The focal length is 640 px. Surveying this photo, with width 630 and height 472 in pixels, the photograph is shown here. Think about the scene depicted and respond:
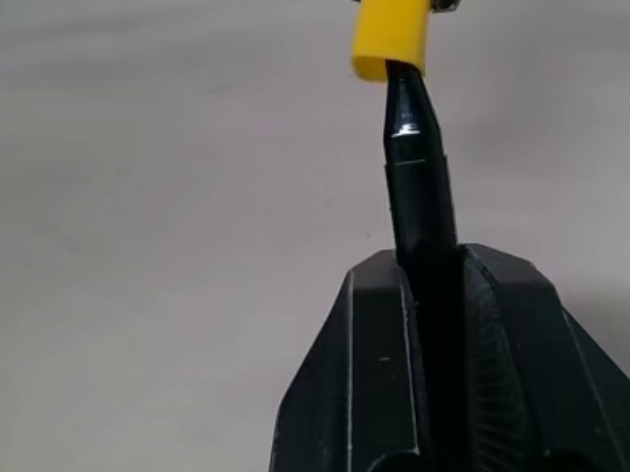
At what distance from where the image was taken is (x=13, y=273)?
0.587 feet

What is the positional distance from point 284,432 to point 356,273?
3.2 centimetres

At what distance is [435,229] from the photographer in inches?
3.58

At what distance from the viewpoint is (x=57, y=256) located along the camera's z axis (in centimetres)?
18.2

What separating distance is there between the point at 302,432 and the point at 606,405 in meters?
0.030

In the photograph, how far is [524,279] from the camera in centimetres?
7.7

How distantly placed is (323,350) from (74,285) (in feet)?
0.401

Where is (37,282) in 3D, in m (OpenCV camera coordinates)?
(-0.076, 0.013, 0.177)

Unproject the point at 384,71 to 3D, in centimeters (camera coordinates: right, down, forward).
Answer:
(1.1, -2.5, 9.8)

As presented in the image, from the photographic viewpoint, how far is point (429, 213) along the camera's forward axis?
91 mm

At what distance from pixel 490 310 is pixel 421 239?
0.77 inches

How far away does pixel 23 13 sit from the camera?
0.796ft

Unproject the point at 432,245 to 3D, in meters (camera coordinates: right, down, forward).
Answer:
(0.017, 0.001, 0.090)

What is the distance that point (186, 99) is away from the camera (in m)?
0.214

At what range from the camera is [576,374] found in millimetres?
63

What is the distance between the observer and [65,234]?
18.6 centimetres
